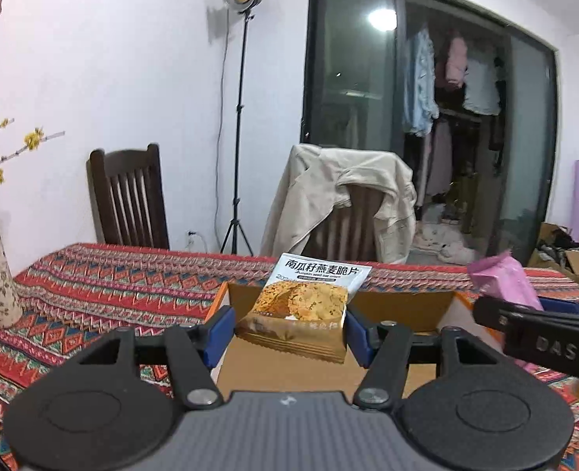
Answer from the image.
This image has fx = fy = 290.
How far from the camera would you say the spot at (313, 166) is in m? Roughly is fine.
1.10

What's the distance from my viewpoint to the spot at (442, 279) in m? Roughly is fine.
0.56

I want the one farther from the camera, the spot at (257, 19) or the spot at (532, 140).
spot at (532, 140)

